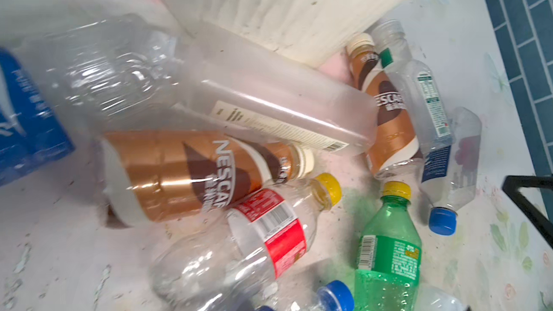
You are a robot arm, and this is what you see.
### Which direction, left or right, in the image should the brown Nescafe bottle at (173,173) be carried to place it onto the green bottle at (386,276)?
Right

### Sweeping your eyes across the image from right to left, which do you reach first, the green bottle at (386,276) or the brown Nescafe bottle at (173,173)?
The green bottle

